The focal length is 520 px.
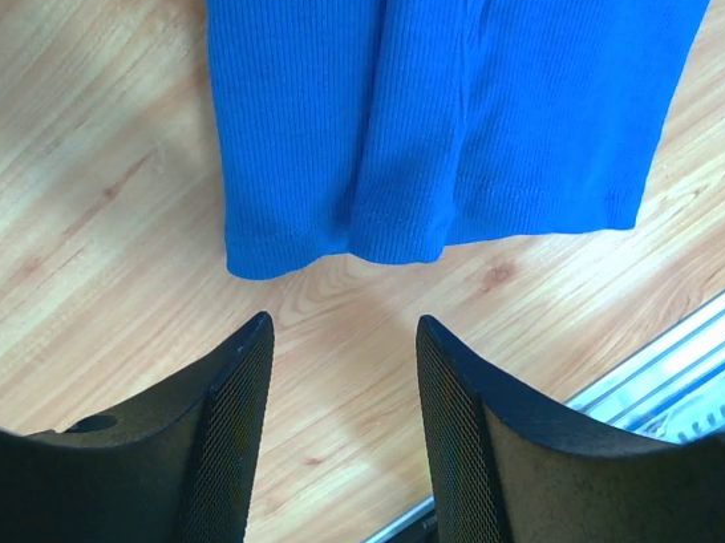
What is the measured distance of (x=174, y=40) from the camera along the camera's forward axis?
142 millimetres

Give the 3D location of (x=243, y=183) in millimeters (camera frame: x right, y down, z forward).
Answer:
(-36, -27, 157)

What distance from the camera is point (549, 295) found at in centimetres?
24.6

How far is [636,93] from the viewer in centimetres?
18.3

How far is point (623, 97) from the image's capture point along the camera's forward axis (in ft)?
0.594

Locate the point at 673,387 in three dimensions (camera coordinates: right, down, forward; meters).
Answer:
(0.191, 0.071, 0.322)

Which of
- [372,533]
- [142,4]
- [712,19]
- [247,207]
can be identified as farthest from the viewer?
[372,533]

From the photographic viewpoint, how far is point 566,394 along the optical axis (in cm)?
29.7

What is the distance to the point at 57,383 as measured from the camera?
0.633 feet

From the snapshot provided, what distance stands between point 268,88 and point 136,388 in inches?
5.22

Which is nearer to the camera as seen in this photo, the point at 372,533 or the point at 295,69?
the point at 295,69

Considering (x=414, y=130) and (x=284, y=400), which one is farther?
(x=284, y=400)

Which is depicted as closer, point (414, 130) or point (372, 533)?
point (414, 130)

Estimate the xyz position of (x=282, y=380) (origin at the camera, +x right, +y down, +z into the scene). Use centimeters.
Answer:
(-3.5, 4.7, 22.6)

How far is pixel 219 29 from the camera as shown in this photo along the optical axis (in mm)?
134

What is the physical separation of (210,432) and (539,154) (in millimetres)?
144

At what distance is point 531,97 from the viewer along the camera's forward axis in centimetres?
16.8

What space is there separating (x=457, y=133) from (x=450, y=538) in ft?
0.351

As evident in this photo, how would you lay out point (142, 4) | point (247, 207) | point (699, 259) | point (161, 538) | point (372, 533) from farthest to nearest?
point (372, 533), point (699, 259), point (247, 207), point (142, 4), point (161, 538)

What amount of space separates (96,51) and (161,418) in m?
0.111

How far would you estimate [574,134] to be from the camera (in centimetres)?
18.0

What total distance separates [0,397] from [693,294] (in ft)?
1.074

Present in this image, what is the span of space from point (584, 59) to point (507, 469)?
0.477 feet
